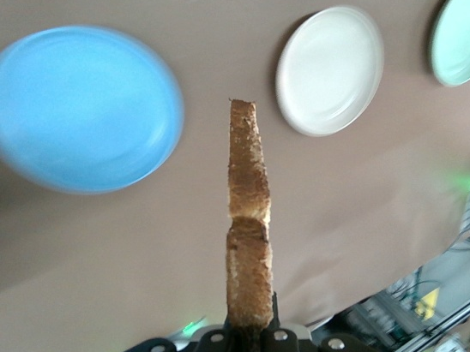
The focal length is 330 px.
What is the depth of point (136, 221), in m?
0.51
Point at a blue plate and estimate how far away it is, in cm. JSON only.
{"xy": [86, 110], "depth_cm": 40.4}
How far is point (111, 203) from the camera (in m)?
0.48
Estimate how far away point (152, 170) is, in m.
0.46
